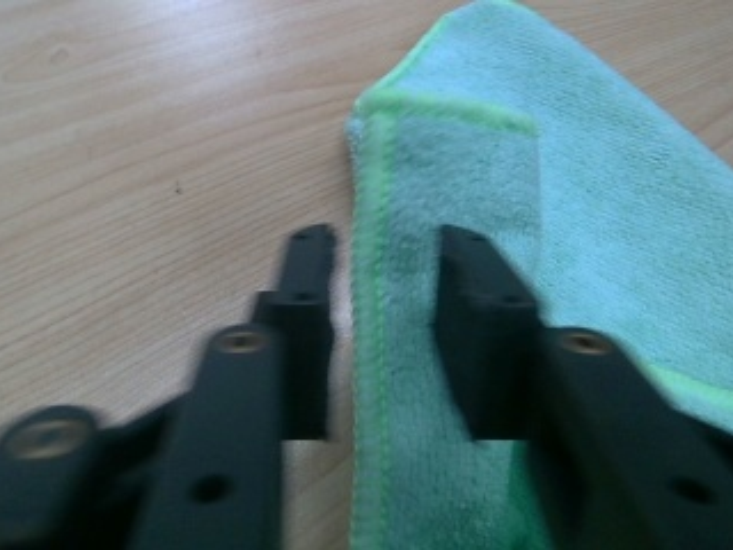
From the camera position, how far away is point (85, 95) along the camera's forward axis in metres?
0.197

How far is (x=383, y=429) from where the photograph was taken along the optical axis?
0.110m

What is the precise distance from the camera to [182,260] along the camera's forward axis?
0.167 meters

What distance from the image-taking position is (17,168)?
178mm

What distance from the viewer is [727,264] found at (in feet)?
0.589

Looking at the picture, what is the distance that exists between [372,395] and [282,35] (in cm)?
17.9

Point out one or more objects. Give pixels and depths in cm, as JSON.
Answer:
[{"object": "cloth", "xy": [610, 195], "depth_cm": 19.2}]

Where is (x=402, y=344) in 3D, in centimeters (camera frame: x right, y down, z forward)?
(0.8, 1.7, 11.9)

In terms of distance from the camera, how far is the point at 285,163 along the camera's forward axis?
0.623ft

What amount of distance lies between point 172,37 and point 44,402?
0.529 feet

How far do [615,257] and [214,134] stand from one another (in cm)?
15.8

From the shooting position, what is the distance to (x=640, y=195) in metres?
0.192

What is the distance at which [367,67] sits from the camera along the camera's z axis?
0.219 m

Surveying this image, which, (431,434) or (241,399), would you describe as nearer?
(241,399)

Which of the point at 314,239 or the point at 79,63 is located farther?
the point at 79,63

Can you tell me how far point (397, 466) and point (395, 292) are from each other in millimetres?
41

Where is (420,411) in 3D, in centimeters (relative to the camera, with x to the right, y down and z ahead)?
(1.2, 3.0, 11.1)

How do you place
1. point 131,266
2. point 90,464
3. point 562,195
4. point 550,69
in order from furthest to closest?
point 550,69
point 562,195
point 131,266
point 90,464
